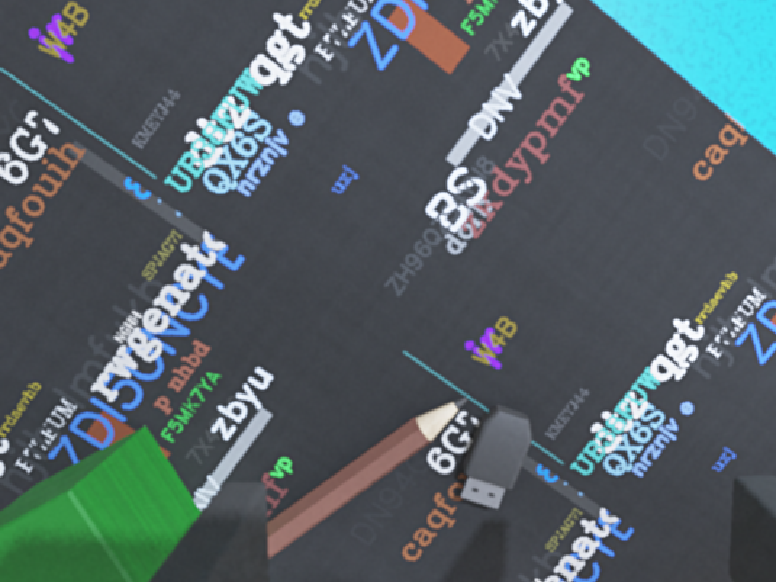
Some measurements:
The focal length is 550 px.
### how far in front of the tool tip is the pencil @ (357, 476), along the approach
7.8 cm

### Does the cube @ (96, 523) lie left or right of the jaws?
left

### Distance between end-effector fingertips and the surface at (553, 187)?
11.6 cm

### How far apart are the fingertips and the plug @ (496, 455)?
8.5 cm

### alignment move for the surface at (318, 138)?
left: 5.4 cm, up: 8.4 cm

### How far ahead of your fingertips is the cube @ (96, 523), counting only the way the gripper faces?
4.4 cm

